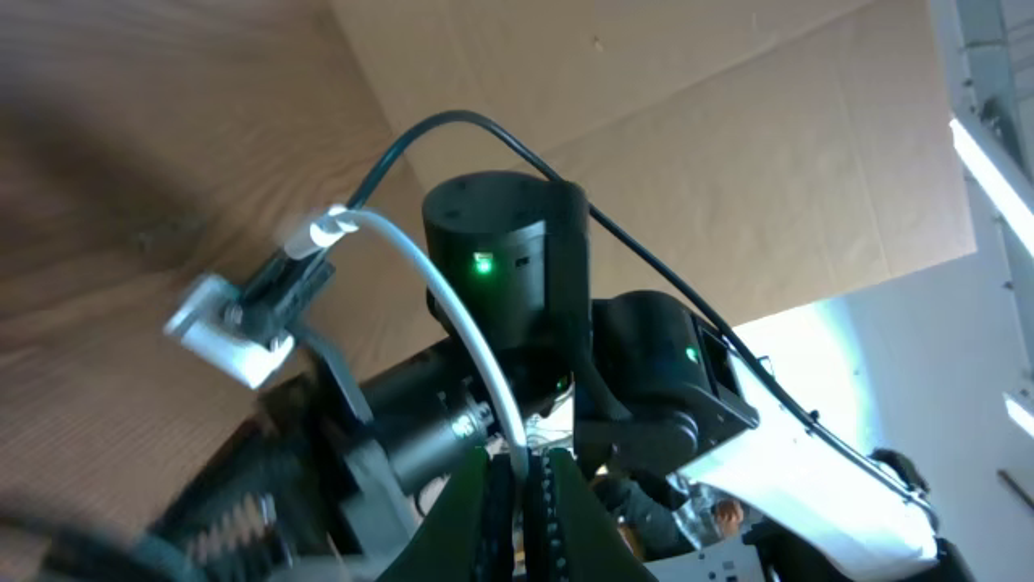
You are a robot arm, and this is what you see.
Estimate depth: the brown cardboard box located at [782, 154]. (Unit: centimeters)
approximately 78.6 cm
